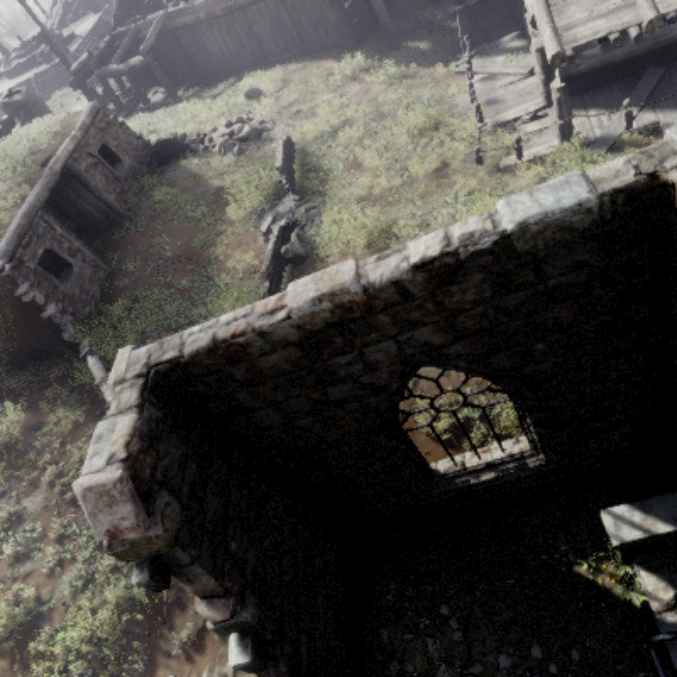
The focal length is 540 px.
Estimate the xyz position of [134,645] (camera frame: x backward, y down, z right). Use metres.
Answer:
(-9.29, 5.01, -3.33)

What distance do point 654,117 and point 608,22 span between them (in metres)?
2.85

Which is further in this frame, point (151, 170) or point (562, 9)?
point (151, 170)

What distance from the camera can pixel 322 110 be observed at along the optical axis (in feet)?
65.3

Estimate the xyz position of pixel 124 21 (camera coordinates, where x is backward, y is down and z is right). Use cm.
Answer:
(-2886, -1716, -1147)

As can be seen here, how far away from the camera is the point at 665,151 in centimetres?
440

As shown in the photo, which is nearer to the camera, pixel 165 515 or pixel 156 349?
pixel 165 515

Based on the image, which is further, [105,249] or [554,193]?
[105,249]

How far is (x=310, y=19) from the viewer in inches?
906

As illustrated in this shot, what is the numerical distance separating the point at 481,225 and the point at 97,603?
31.2 feet

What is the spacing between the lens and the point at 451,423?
10.2 m

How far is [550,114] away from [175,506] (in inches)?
611

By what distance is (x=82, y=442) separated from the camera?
1265 centimetres

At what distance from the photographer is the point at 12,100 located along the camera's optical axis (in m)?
27.6

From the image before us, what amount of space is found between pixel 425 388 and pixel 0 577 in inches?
357

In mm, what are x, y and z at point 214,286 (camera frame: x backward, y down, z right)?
(-14979, -1473, -3391)

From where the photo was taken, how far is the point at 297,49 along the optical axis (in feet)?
80.5

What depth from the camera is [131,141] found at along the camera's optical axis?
19639 millimetres

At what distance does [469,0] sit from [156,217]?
627 inches

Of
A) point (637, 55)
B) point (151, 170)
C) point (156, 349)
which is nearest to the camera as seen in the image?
point (156, 349)

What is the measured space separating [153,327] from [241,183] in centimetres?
605

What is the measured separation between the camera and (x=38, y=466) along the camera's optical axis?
1257cm

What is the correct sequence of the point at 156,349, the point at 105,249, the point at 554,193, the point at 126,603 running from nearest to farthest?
the point at 554,193 < the point at 156,349 < the point at 126,603 < the point at 105,249
